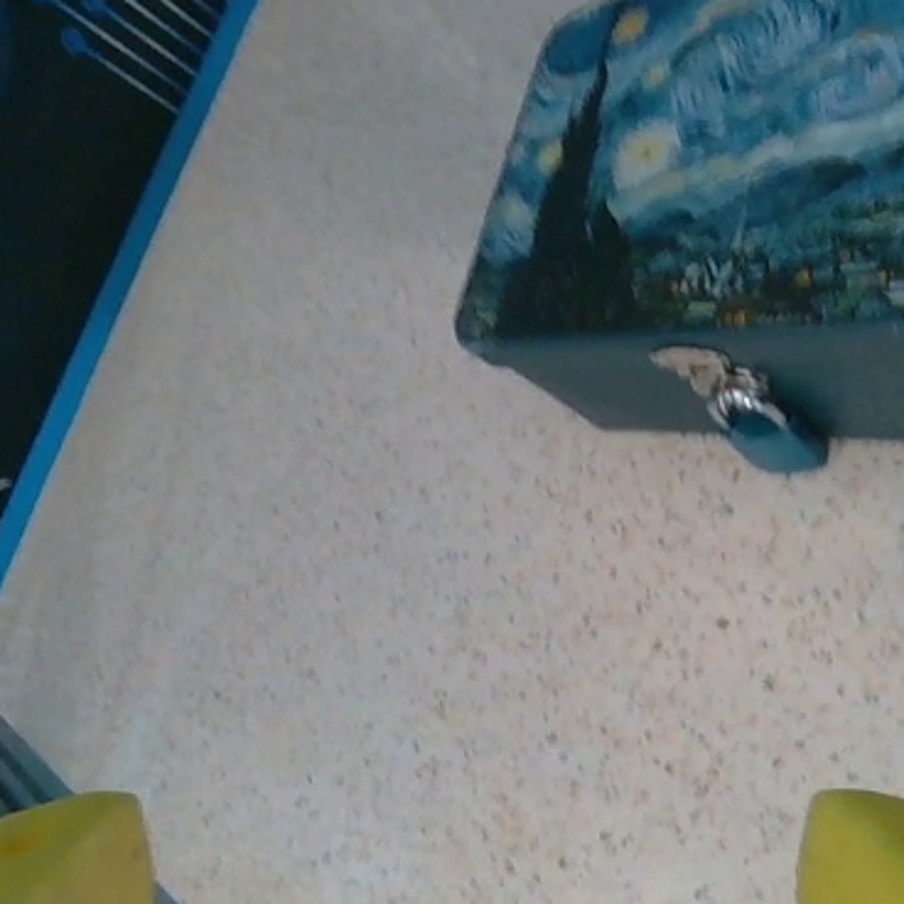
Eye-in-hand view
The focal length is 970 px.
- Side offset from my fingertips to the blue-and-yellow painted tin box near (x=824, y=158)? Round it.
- Maybe 9 centimetres to the right.
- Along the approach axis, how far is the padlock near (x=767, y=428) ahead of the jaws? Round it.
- Roughly 19 centimetres.
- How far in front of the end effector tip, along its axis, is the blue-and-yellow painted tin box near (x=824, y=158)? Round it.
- Roughly 18 centimetres ahead of the tips.
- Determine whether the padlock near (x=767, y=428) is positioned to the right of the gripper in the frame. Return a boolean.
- True
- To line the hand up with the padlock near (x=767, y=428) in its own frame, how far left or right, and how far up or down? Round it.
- It's 9 centimetres to the right and 4 centimetres down in the gripper's frame.
